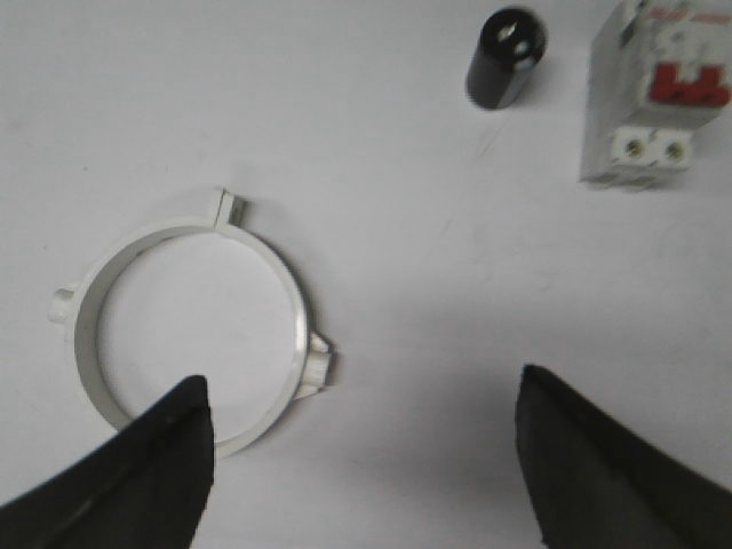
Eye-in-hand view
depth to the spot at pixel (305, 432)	0.29 m.
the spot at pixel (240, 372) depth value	0.31 m.
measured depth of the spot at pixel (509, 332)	0.29 m.
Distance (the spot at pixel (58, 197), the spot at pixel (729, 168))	0.37 m.
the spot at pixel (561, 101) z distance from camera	0.30 m.
